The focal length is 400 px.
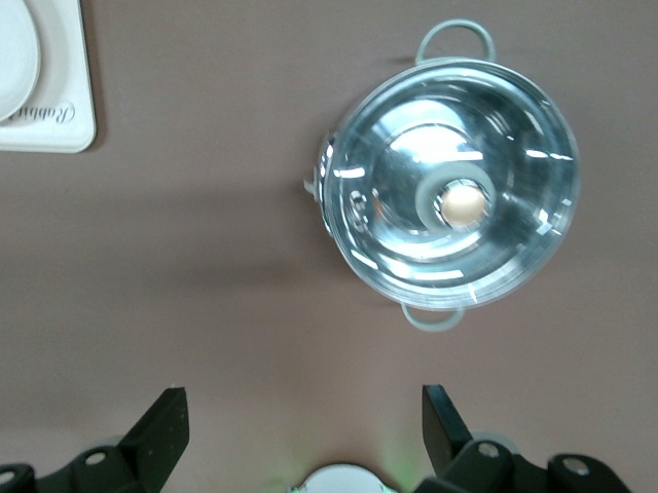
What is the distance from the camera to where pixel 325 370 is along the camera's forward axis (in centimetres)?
59.9

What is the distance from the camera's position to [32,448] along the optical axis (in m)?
0.66

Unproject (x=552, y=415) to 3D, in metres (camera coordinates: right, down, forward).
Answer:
(0.339, 0.257, 0.605)

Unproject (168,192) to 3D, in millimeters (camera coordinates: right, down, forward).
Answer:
(-219, -74, 530)

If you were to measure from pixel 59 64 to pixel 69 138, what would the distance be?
88mm

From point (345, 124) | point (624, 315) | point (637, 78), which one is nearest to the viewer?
point (345, 124)

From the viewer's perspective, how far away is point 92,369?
61.4 cm

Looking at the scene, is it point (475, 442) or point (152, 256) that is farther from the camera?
point (152, 256)

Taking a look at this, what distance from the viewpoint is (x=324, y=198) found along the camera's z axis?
408mm

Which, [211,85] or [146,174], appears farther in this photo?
[146,174]

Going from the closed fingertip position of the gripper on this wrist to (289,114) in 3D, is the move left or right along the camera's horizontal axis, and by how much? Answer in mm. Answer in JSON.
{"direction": "left", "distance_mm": 42}

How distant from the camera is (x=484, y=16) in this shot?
45.6cm

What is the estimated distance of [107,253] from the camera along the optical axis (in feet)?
1.83

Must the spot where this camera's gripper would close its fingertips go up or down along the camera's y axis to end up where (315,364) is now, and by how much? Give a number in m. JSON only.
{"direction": "down", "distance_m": 0.114}

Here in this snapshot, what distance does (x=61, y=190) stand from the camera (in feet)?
1.75

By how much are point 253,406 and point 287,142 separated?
406 mm

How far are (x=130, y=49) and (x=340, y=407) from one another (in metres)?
0.57

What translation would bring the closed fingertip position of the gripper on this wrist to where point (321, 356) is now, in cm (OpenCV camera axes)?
(-0.4, 10.2, 42.9)

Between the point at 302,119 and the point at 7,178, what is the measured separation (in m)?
0.41

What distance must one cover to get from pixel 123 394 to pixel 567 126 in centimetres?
69.7

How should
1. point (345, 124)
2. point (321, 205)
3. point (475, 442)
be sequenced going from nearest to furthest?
1. point (475, 442)
2. point (345, 124)
3. point (321, 205)

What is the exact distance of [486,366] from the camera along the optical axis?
23.06 inches

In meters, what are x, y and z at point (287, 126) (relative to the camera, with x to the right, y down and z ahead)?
(-0.056, -0.153, 0.500)

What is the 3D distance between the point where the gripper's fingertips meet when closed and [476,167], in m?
0.26

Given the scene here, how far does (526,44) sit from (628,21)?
0.368 ft

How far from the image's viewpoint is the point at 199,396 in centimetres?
62.1

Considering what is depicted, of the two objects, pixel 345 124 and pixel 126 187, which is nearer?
pixel 345 124
